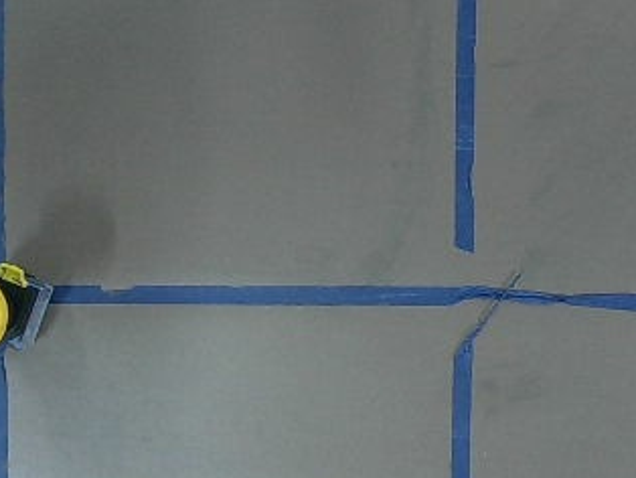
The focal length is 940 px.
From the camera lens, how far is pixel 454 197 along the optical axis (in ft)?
1.596

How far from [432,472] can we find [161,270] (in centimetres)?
17.7

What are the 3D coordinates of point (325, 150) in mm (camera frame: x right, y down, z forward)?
(4, -45, 489)

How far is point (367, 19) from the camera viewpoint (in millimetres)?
489

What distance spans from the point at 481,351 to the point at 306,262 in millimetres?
102

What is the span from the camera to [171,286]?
491 millimetres

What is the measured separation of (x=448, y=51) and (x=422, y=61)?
14 mm

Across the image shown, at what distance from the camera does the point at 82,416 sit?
0.491 m

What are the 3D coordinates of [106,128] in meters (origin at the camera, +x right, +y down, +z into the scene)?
(-0.108, -0.056, 0.492)

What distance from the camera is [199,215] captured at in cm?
49.0

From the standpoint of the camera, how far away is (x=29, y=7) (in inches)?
19.45

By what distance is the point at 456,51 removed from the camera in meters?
0.487

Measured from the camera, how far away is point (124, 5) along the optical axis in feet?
1.615

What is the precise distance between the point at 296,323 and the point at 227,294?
3.9cm

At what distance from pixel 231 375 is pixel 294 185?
0.342ft

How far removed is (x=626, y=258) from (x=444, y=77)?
132 millimetres

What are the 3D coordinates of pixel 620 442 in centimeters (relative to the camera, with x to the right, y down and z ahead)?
(15.9, 10.7, 48.2)

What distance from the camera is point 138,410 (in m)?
0.490
